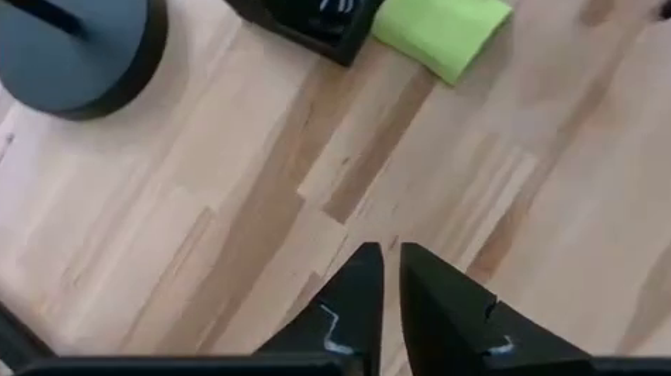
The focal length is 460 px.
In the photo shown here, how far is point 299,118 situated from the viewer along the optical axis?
346 mm

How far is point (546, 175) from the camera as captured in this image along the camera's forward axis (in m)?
0.296

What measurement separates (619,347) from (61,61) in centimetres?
45.9

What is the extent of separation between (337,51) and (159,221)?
0.192m

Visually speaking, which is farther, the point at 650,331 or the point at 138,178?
the point at 138,178

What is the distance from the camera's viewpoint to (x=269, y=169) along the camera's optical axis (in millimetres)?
348

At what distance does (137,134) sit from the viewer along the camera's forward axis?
382 mm

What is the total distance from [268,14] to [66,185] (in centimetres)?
22.6

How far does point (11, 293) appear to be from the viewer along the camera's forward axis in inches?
15.66

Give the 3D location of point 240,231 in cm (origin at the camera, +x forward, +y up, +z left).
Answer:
(34.9, -3.3, 7.1)

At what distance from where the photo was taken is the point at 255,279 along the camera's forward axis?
342mm

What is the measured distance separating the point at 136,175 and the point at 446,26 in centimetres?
26.8

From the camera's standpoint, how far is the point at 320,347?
0.060 metres

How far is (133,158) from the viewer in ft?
1.249

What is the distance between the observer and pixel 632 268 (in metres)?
0.277

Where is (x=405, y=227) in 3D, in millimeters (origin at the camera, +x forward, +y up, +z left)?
(317, -27, -49)

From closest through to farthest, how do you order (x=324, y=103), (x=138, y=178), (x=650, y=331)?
(x=650, y=331) → (x=324, y=103) → (x=138, y=178)

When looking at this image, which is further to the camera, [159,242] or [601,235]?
[159,242]

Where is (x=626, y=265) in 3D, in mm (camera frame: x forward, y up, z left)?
(278, -49, -184)

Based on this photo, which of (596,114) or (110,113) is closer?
(596,114)

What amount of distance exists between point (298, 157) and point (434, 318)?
27.6cm

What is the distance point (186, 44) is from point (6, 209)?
0.216 metres

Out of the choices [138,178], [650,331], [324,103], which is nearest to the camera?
[650,331]
